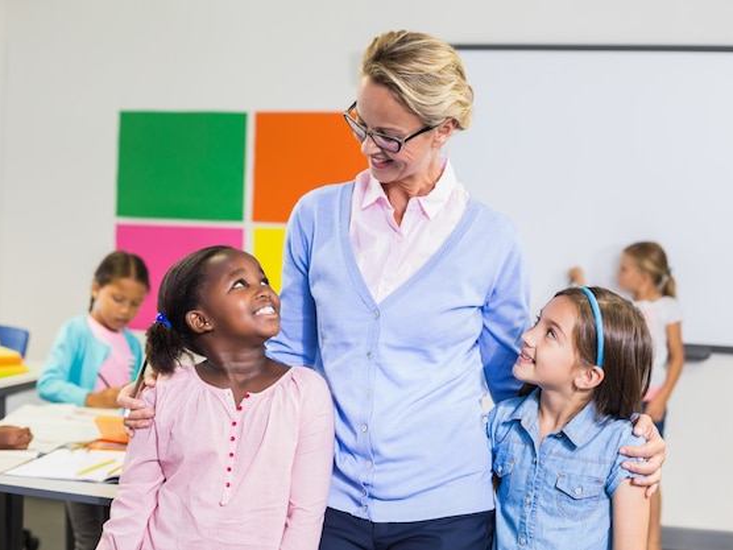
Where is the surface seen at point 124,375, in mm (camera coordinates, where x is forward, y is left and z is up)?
(3184, 938, -389)

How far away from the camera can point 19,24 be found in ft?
14.0

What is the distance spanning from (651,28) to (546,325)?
2578mm

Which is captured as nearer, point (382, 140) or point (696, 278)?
point (382, 140)

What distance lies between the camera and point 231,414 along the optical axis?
1.48m

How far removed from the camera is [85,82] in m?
4.21

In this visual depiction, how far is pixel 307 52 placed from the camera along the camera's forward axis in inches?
155

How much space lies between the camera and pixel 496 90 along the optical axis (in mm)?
3755

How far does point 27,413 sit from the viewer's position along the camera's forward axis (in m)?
2.50

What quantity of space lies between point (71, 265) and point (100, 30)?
3.96ft

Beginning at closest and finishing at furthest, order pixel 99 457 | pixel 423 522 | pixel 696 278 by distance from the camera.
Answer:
pixel 423 522 → pixel 99 457 → pixel 696 278

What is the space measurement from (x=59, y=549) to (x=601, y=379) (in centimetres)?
263

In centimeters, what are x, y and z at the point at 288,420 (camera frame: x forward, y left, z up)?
(146, 14, -26)

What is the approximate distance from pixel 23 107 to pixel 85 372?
188 cm

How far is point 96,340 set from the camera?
3.11 meters

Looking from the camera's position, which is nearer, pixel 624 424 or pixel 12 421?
pixel 624 424

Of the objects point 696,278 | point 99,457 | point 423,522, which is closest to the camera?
point 423,522

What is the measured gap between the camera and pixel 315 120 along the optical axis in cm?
393

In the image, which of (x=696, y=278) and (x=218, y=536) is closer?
(x=218, y=536)

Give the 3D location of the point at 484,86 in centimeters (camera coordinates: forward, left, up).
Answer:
(376, -54, 87)

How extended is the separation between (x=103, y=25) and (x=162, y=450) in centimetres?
325

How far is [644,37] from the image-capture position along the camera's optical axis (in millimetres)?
3670

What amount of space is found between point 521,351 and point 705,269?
2448 mm
